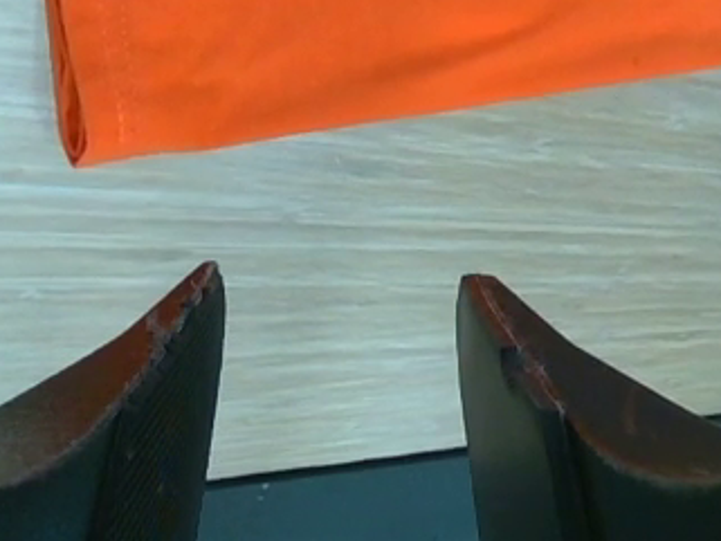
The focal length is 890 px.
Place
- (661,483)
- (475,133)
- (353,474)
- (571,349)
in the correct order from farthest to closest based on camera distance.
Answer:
(353,474) → (475,133) → (571,349) → (661,483)

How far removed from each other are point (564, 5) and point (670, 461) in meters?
0.29

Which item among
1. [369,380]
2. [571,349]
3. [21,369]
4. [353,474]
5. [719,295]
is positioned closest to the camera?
[571,349]

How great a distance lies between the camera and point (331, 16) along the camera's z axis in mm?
287

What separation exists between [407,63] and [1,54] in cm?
13.5

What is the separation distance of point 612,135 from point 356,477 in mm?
200

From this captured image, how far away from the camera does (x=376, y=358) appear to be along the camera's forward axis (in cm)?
39.6

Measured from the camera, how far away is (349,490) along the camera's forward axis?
1.437ft

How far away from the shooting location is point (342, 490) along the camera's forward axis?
435mm

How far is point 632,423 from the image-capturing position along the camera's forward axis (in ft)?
0.27

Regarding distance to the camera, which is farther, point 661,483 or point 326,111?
point 326,111

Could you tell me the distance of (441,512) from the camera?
48.0 cm

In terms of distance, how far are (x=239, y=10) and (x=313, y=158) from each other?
0.07 metres

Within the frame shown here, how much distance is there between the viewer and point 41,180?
0.28 m

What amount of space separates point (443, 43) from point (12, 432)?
0.26 meters

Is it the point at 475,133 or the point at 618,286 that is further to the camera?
the point at 618,286

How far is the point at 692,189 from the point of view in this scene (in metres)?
0.43

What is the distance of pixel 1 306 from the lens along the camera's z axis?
0.980ft

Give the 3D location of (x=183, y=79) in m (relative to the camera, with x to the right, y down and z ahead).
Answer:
(-0.057, -0.061, 0.277)

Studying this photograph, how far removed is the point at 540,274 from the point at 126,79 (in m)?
0.22

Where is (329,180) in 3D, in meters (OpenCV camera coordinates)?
(-0.012, -0.034, 0.330)

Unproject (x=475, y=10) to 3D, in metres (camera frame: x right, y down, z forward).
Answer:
(0.041, -0.094, 0.309)

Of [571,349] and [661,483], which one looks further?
[571,349]
